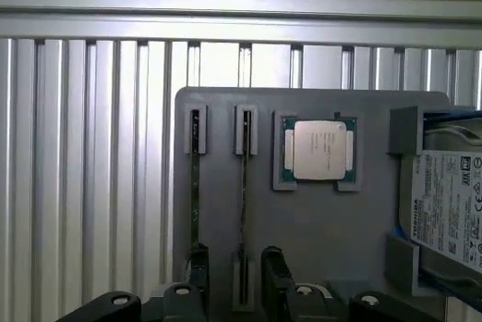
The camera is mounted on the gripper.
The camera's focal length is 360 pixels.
Measure the width of the square silver processor from the image.

38 mm.

I need the actual distance from the square silver processor at (319,149) to the hard drive at (449,204), not the on-screen one.

85 mm.

